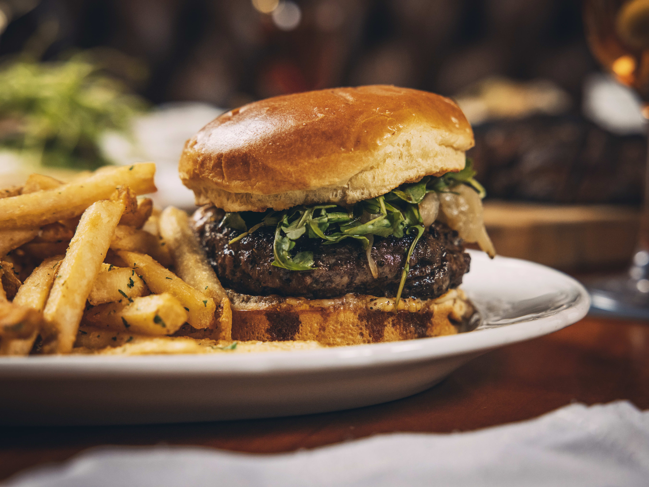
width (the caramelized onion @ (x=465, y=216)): 1.5 cm
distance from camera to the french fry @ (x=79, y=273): 22.9 cm
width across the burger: 11.0 cm
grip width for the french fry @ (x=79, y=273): 1.1 cm
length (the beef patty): 9.5 cm
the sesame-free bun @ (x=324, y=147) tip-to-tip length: 10.3 cm
